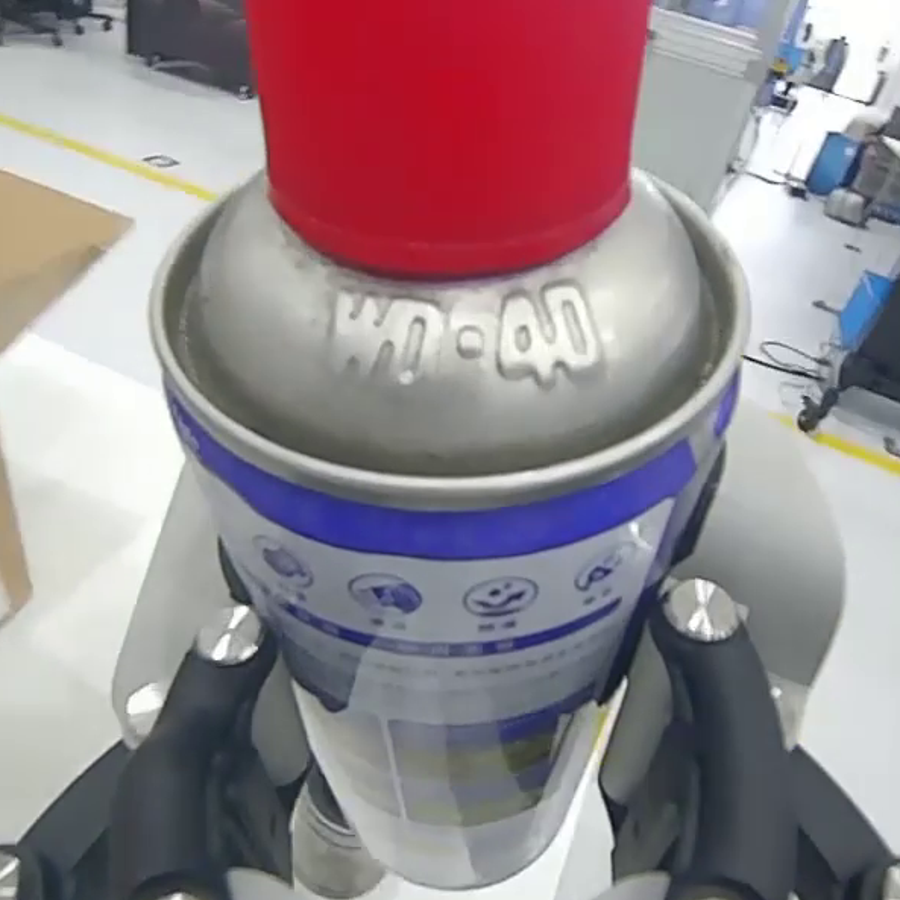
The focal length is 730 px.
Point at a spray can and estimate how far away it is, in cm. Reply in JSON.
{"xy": [450, 351], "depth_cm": 6.3}
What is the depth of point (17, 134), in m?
2.668
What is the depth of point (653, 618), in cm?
8.7
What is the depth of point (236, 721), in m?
0.079
